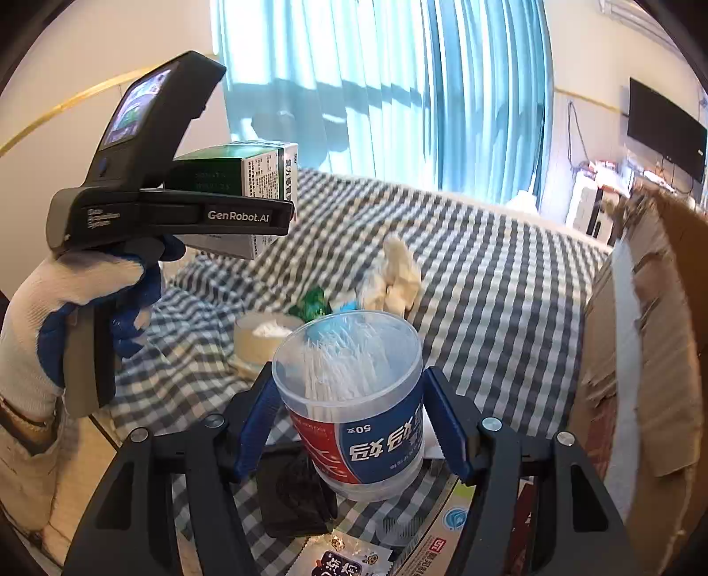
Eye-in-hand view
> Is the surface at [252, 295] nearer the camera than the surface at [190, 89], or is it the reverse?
The surface at [190, 89] is nearer.
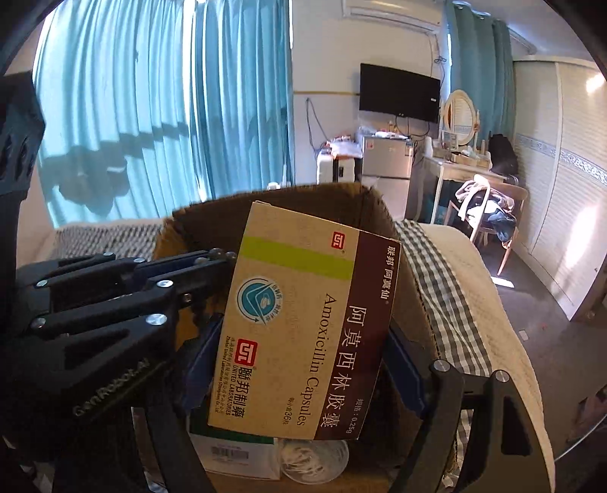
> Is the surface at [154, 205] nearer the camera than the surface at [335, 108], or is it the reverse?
The surface at [154, 205] is nearer.
